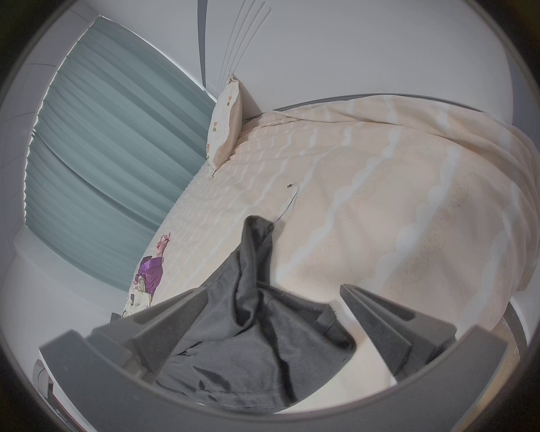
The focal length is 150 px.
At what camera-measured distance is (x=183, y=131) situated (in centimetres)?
122.2

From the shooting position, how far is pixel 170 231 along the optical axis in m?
0.700

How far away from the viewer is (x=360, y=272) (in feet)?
0.342

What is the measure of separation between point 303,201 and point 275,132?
0.334 m

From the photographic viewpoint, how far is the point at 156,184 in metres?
1.337

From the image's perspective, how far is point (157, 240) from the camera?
0.974m

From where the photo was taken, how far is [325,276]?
0.125 metres

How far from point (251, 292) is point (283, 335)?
0.051 m

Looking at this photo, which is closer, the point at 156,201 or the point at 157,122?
the point at 157,122

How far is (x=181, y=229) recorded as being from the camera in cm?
54.3

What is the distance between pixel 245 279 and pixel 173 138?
1.663m

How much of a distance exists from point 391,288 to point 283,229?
0.138 meters

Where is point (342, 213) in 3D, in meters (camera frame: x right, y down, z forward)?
(0.076, -0.003, 0.140)

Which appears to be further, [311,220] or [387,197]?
[311,220]

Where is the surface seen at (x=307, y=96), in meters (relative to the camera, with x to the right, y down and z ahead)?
(0.098, -0.305, 0.298)

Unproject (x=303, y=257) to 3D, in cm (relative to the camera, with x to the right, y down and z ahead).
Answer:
(3.8, 4.5, 15.4)

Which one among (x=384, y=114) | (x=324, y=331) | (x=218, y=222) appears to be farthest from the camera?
(x=218, y=222)

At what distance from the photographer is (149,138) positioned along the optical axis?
1.091 m

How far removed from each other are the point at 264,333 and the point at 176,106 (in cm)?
176.6

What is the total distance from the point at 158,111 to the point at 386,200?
1.789 m

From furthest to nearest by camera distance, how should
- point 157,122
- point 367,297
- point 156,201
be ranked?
1. point 156,201
2. point 157,122
3. point 367,297

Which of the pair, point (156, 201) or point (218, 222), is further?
point (156, 201)

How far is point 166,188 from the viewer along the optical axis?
140.9 cm
